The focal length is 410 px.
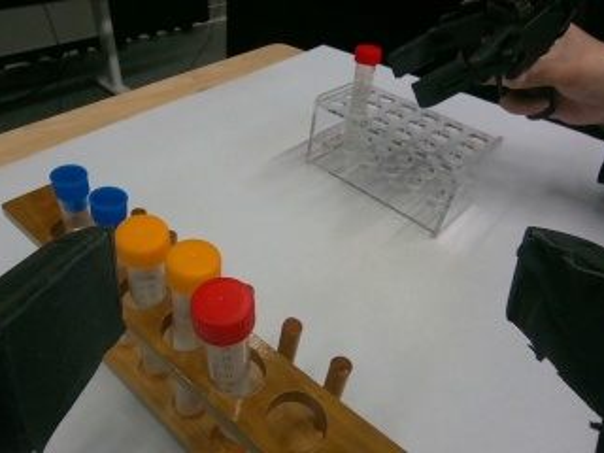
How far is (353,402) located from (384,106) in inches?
10.79

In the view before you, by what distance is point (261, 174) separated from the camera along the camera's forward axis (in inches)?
16.19

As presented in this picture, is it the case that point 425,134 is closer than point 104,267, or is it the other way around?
point 104,267

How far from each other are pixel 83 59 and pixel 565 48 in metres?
2.254

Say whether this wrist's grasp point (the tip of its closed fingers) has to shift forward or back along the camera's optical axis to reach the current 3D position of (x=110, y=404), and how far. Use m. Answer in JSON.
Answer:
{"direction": "forward", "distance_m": 0.113}

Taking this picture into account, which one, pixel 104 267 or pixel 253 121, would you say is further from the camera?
pixel 253 121

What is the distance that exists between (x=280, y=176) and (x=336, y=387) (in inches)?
10.33

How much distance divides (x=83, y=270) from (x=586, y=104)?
16.77 inches

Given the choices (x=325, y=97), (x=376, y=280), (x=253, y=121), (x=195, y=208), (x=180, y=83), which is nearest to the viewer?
(x=376, y=280)

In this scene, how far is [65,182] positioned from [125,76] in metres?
2.017

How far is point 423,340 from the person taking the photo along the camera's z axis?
0.940 feet

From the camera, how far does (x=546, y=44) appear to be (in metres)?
0.317

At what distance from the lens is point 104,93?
1764mm

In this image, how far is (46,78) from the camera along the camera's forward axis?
5.992ft

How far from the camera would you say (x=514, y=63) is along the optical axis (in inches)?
12.26

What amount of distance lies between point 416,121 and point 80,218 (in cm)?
30.0

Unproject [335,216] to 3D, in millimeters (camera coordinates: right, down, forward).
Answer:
(29, -9, 376)

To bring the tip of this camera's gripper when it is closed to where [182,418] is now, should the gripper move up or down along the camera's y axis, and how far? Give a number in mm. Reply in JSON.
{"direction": "down", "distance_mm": 94}

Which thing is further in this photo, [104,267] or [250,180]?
[250,180]

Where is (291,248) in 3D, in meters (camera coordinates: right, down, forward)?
(-0.009, 0.018, 0.339)

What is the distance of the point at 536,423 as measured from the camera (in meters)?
0.253

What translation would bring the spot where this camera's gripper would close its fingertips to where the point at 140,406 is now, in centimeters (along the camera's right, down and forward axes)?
(-9.5, 9.6, 11.5)

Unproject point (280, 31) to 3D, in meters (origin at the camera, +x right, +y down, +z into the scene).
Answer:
(-0.076, -0.668, 1.396)

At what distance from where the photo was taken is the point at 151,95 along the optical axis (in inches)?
21.88

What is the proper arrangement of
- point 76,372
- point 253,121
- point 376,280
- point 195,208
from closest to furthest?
1. point 76,372
2. point 376,280
3. point 195,208
4. point 253,121

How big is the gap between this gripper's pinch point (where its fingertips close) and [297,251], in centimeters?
22.2

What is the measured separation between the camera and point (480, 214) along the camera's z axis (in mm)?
404
